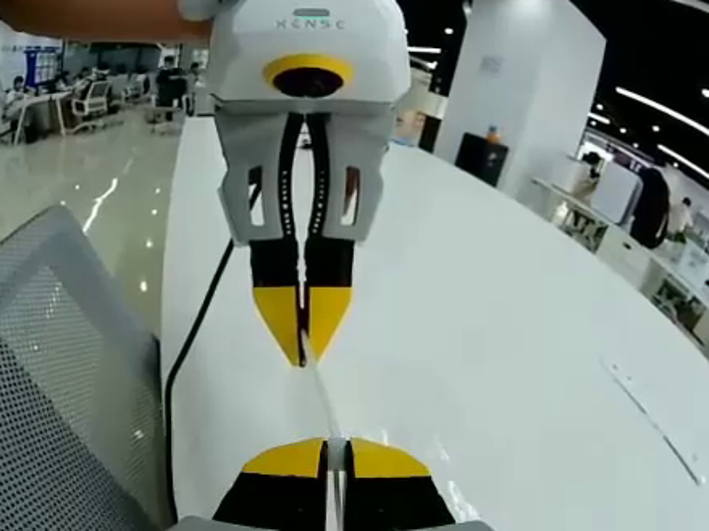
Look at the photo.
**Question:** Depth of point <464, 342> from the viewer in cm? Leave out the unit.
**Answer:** 40.2

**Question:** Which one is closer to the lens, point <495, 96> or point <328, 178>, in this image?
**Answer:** point <328, 178>

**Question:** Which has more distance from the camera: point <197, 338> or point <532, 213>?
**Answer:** point <532, 213>

